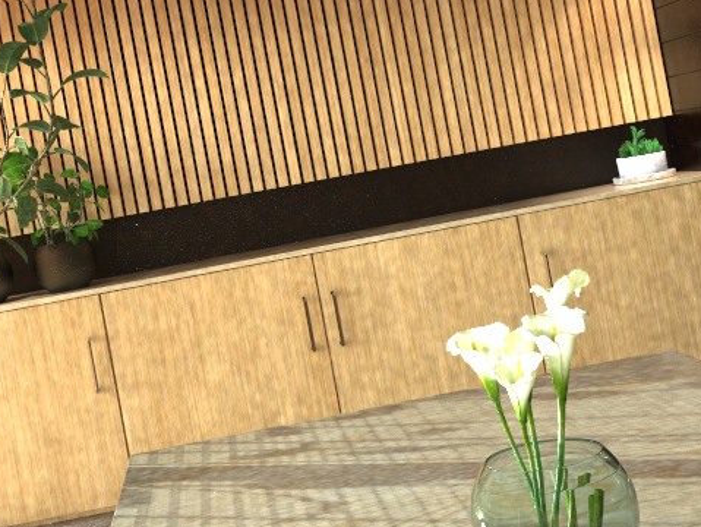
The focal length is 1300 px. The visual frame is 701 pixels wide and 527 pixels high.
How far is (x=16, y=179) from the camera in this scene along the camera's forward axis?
7538 millimetres

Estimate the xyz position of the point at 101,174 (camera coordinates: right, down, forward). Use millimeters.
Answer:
(-1537, -545, 7936)

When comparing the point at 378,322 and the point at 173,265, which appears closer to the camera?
the point at 378,322

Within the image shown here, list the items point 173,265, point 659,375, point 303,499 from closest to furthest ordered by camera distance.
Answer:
point 303,499 < point 659,375 < point 173,265

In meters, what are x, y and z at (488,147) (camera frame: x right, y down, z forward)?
(0.86, -0.73, 8.19)

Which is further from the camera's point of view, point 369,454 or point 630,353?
point 630,353

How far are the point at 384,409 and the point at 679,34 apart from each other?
4537mm

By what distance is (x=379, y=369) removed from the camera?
7.59 metres

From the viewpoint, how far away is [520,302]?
7.66 meters

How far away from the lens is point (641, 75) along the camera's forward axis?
8298mm

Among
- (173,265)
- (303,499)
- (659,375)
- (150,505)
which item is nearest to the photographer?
(303,499)

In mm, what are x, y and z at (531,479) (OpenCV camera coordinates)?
(306, 364, 2257)

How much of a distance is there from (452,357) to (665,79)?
2311mm

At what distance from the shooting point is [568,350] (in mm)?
2300

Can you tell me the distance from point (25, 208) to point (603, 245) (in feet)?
12.0

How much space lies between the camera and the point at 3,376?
7.35m

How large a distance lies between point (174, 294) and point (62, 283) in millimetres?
677

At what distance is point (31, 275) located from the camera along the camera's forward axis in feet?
26.7

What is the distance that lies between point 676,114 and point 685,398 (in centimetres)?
491

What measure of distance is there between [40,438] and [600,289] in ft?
11.0

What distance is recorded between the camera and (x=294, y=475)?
11.7 ft

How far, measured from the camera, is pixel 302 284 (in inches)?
296

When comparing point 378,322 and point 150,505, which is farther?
point 378,322
